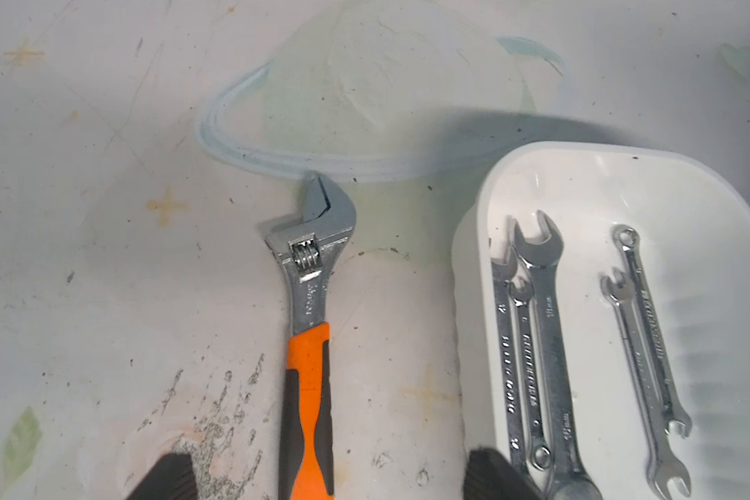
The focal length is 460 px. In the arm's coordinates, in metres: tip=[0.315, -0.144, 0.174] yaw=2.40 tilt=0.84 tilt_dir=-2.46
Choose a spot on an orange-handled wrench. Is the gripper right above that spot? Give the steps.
Orange-handled wrench: pixel (307, 396)
Spot straight below the gripper: (280, 408)
Offset right in the picture ≈ 0.013 m
Offset up in the picture ≈ 0.005 m
Picture right, in the arm's axes = (cos(yaw), sin(yaw)) = (cos(2.40), sin(2.40)) = (-0.737, 0.675)
Picture up, in the arm's axes = (-sin(yaw), cos(yaw)) = (-0.675, -0.737)
Move = offset right × picture right + offset up × picture up = 0.013 × (-0.737, 0.675) + 0.005 × (-0.675, -0.737) = (-0.013, 0.005) m
Target = tip + move = (0.315, -0.144) + (-0.013, 0.005) = (0.302, -0.139) m
Length of the move = √((-0.013)² + 0.005²) = 0.014 m
Lined up (within 0.02 m)? 0.014 < 0.02, so yes
